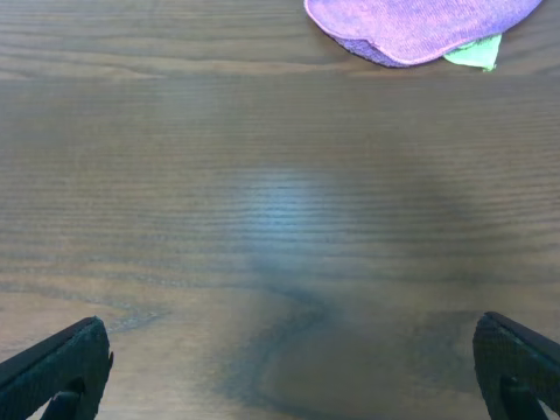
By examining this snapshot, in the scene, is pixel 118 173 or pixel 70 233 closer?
pixel 70 233

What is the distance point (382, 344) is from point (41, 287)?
18.1cm

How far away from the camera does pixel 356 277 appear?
203mm

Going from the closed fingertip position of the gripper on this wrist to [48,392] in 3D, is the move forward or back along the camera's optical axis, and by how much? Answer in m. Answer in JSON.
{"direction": "back", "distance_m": 0.021}

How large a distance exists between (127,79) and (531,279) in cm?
29.9

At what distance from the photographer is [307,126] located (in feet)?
0.853

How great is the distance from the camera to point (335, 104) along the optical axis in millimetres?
270

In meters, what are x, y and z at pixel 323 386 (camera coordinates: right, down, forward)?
(0.020, 0.082, 0.176)

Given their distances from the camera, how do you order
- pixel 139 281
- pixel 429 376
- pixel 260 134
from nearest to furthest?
pixel 429 376
pixel 139 281
pixel 260 134

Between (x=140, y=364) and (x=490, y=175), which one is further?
(x=490, y=175)

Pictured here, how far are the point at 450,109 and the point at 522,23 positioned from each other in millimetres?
131

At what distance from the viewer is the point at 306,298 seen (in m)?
0.198

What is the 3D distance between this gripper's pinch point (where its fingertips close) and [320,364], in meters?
0.097

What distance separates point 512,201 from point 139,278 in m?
0.222

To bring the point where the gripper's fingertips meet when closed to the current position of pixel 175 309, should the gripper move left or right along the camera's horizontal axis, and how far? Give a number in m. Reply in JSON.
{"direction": "left", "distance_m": 0.055}

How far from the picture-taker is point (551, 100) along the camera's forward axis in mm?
270

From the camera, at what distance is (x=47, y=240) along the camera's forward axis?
0.218 m

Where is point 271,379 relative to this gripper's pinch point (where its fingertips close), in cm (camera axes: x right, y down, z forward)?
(-0.5, 4.5, 8.3)

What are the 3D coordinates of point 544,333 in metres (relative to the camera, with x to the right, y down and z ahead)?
(0.132, 0.061, 0.186)

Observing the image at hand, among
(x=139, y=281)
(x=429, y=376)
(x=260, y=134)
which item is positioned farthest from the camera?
(x=260, y=134)

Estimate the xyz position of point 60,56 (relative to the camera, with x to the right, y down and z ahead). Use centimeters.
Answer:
(-17.7, -12.4, 30.4)

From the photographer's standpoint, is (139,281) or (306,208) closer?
(139,281)

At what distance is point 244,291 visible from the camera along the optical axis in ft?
0.657

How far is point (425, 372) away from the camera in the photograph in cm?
17.8

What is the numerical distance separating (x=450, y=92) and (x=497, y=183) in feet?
0.269

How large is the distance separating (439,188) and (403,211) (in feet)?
0.099

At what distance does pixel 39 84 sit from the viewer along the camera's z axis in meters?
0.287
